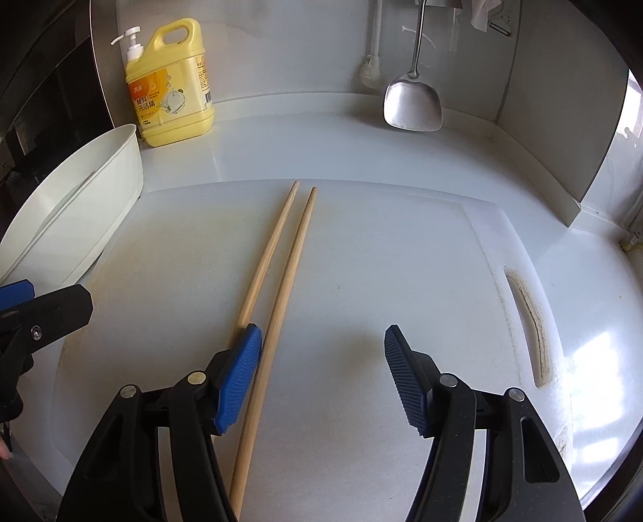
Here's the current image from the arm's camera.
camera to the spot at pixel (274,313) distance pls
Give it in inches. Maybe 5.2 inches.
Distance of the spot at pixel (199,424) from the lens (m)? Looks like 0.054 meters.
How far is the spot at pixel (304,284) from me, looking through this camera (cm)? About 14.6 centimeters.
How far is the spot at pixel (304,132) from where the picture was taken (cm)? About 30.4 centimeters.
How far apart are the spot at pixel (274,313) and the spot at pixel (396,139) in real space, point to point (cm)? Roughly 29.8 centimeters.
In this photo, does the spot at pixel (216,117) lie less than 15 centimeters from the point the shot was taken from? No
